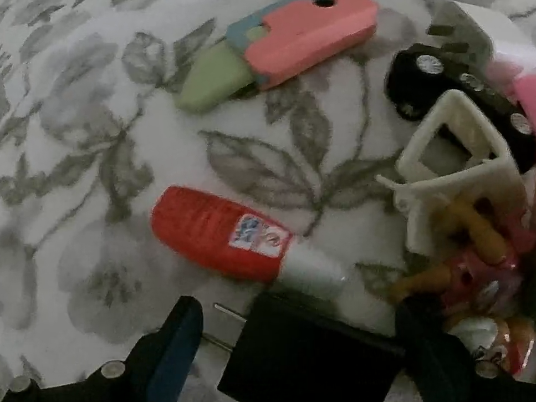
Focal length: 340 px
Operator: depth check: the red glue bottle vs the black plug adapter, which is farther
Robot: the red glue bottle
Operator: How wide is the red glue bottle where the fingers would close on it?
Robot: approx. 2.6 centimetres
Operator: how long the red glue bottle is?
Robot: approx. 7.6 centimetres
